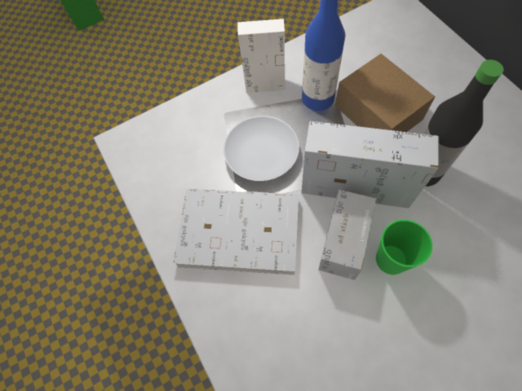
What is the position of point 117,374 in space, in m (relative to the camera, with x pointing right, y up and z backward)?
(-0.494, -0.614, -1.345)

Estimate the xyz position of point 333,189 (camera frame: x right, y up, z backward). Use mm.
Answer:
(142, 12, -770)

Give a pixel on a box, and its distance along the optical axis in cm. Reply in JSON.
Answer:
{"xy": [263, 54], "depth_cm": 82.4}

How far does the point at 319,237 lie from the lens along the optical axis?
2.534ft

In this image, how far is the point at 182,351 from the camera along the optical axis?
136.4cm

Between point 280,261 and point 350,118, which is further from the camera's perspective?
point 350,118

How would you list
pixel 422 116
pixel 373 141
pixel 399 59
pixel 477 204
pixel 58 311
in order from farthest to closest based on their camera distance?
1. pixel 58 311
2. pixel 399 59
3. pixel 422 116
4. pixel 477 204
5. pixel 373 141

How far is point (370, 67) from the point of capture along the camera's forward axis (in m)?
0.837

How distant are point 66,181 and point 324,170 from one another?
4.440ft

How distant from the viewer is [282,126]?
2.816ft

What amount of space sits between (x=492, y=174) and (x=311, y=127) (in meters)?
0.415

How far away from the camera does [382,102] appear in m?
0.798

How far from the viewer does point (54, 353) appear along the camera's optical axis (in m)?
1.386

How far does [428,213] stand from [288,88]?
0.423m

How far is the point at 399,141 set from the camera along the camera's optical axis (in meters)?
0.657

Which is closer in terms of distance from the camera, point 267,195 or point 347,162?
point 347,162

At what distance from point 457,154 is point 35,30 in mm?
2215

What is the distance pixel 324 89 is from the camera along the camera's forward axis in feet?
2.721

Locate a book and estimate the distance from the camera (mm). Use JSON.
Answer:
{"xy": [238, 231], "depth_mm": 756}
